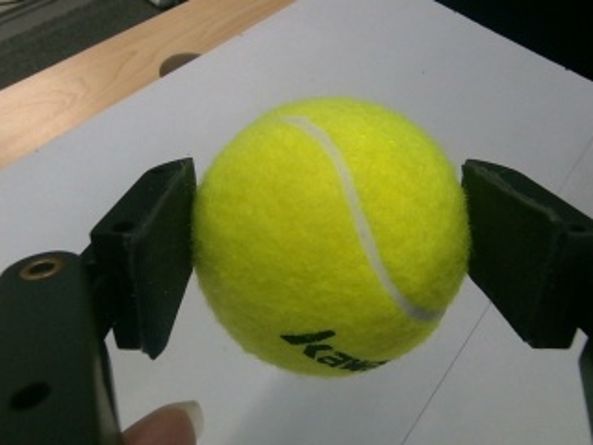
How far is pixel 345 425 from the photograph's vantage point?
0.671ft

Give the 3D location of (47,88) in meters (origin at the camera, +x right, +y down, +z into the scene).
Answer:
(-0.216, -0.117, 0.350)

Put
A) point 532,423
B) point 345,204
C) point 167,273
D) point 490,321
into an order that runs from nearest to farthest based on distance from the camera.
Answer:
1. point 345,204
2. point 167,273
3. point 532,423
4. point 490,321

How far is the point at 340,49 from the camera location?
0.38 meters

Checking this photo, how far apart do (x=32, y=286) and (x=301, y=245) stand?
4.6cm

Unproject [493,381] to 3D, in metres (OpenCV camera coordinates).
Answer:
(0.111, 0.089, 0.223)

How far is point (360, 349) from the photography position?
0.238ft

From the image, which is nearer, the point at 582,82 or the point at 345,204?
the point at 345,204

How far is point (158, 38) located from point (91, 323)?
0.41 meters

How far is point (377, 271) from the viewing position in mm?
66

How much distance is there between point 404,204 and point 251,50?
0.34m

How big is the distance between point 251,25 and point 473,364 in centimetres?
38.0

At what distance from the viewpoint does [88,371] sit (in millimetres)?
53

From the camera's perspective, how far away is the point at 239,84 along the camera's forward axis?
0.34m

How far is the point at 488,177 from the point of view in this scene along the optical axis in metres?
0.09

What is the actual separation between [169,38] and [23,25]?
57.60 inches

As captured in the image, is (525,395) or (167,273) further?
(525,395)

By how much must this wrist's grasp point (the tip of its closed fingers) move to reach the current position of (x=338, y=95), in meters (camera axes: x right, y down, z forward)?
(0.029, -0.103, 0.232)

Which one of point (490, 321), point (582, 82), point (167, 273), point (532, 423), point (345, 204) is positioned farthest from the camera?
point (582, 82)

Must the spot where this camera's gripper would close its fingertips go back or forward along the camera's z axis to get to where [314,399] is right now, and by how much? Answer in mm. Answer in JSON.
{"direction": "forward", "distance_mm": 102}

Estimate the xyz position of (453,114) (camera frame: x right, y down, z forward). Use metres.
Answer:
(0.134, -0.093, 0.341)

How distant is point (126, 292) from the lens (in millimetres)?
75

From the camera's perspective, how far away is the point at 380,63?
1.213 ft

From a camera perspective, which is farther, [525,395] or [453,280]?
[525,395]

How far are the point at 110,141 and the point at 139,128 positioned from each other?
0.91 inches

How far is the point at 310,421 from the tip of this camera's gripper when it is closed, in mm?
143

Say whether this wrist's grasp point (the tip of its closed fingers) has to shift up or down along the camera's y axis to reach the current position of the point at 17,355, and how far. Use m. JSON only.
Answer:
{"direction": "down", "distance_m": 0.023}
